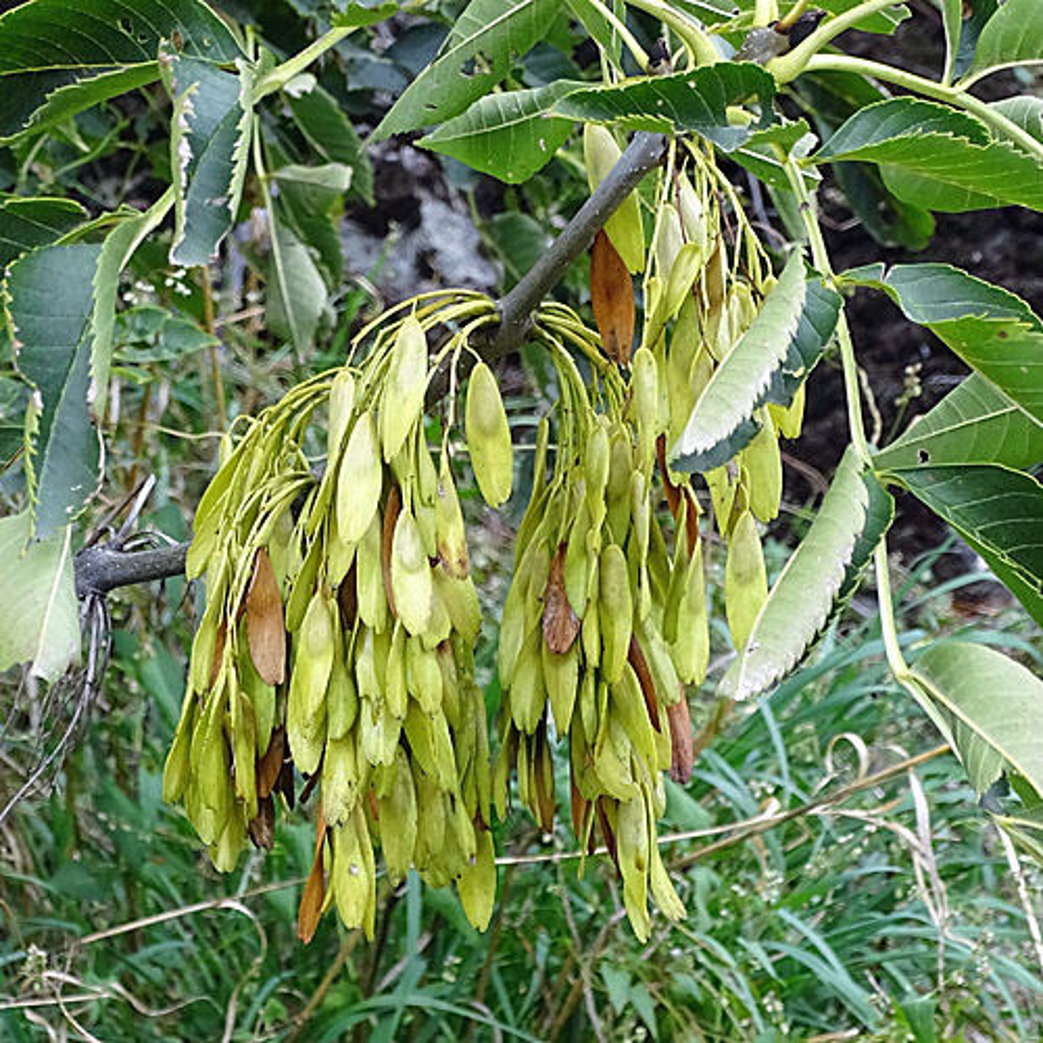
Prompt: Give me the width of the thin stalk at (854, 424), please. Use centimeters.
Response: 0.3 cm

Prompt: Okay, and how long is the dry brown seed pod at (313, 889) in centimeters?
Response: 3.9 cm

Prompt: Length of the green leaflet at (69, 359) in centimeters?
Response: 8.0 cm

